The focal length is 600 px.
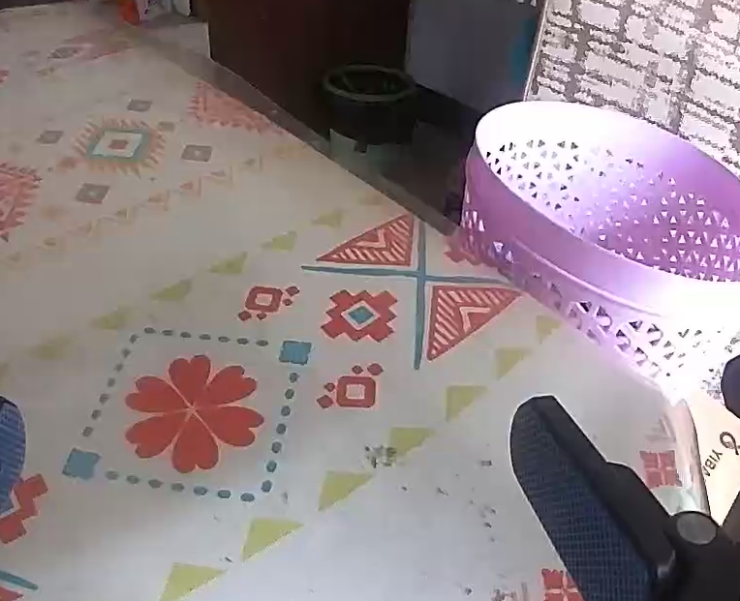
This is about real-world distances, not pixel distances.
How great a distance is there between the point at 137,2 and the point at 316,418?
3.09 metres

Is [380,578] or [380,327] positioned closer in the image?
[380,578]

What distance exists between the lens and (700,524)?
0.07m

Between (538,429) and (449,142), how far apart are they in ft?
6.06

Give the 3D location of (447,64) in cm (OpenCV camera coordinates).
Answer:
(26.7, -75.0, 180.9)

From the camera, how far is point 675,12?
1.630 feet

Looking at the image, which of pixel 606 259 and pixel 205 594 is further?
pixel 606 259

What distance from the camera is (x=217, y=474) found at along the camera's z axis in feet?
0.67

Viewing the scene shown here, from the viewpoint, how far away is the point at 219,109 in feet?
1.31

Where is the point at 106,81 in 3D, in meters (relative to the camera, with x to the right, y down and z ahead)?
(-0.213, -0.177, 0.427)

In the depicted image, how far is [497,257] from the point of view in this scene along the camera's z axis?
31.3 centimetres

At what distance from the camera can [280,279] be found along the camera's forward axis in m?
0.28

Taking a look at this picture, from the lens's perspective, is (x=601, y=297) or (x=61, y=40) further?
(x=61, y=40)

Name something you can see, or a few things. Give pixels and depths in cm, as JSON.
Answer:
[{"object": "patterned tablecloth", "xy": [177, 263], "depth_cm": 28.0}, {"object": "basket", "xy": [613, 255], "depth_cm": 26.0}]

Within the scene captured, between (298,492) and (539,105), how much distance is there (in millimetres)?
320

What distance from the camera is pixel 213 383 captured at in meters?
0.23

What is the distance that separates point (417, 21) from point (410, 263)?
1745mm

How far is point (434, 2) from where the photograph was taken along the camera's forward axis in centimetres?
171.6
